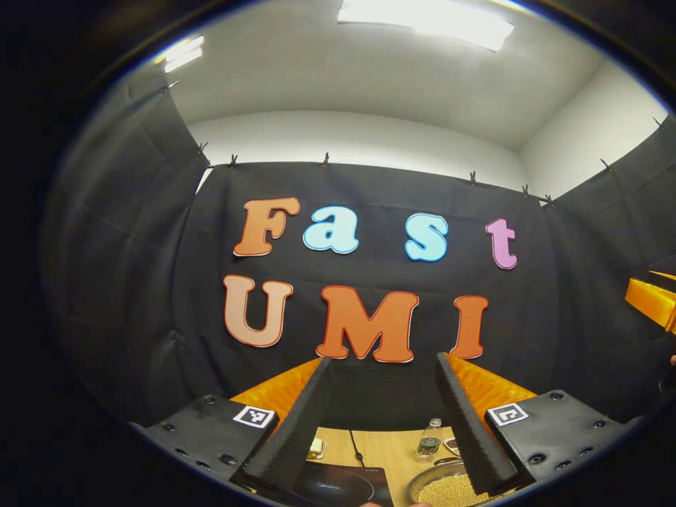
Work out how far the spot at pixel [477, 329] is from the camera's viewpoint. Answer in centimetres. Digits only. -> 64.9
Quick one: depth of the spot at pixel [329, 96] in centimetres? Digits only. -> 185.7
need distance the spot at pixel [329, 96] to the spot at pixel [553, 219]
Answer in centimetres. Digits only. -> 241.8
how far the spot at pixel [472, 154] from the spot at pixel [340, 220]
Answer in centimetres. Digits only. -> 187.1
depth of the spot at pixel [553, 219]
Answer in centimetres. Digits only. -> 74.1
how far apart the spot at pixel [505, 163] and the spot at pixel [305, 165]
Answer in centimetres. Digits only. -> 210.4
Does the camera see the spot at pixel [305, 165] at a greater distance than the spot at pixel [505, 163]? True or false? -> False
